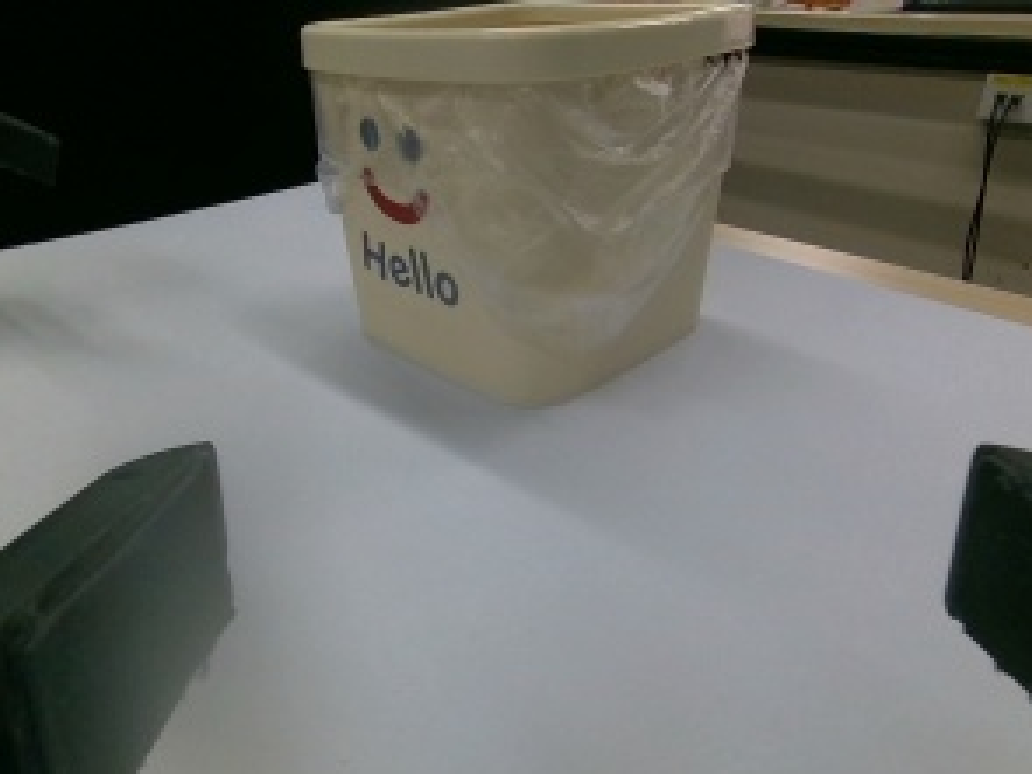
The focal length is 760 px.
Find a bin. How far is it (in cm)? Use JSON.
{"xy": [526, 120], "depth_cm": 26.4}
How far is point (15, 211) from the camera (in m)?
0.59
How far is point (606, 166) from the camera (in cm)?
28.5
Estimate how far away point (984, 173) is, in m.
1.37
